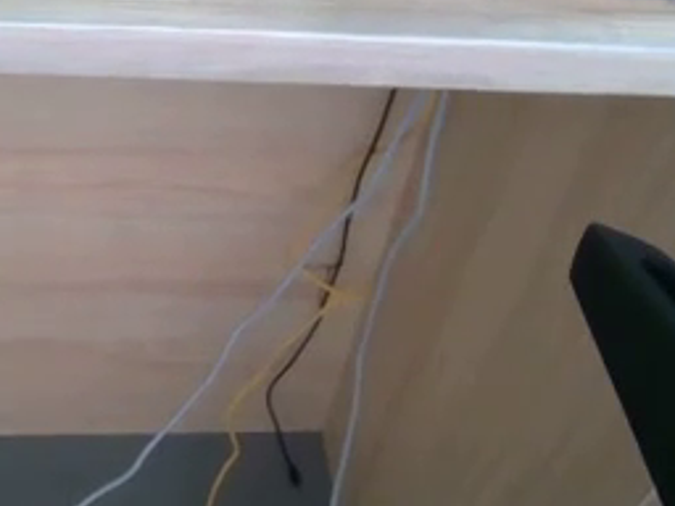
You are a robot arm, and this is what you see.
Q1. Which is the more faraway one, the point at column 460, row 488 or the point at column 565, row 46?
A1. the point at column 460, row 488

Q2. Which is the more faraway one, the point at column 359, row 375 or the point at column 3, row 48?
A2. the point at column 359, row 375

Q3. Which is the more faraway one, the point at column 72, row 22 or the point at column 185, row 338?
A3. the point at column 185, row 338

Q4. What depth would a depth sensor at the camera report for the point at column 9, row 325? Report lengths in centimetres. Round it. Spell it out.
A4. one hundred one centimetres

Q5. Find the real distance, not the image one, between the point at column 3, row 48 and the point at column 359, row 375. Report lengths in centimetres. Round it. Spell it out.
A5. eighty-six centimetres

Q6. Tell me the distance between the point at column 565, row 46 and the point at column 460, row 488. Report lengths in centimetres. Round it. Spell it out.
A6. fifty-nine centimetres

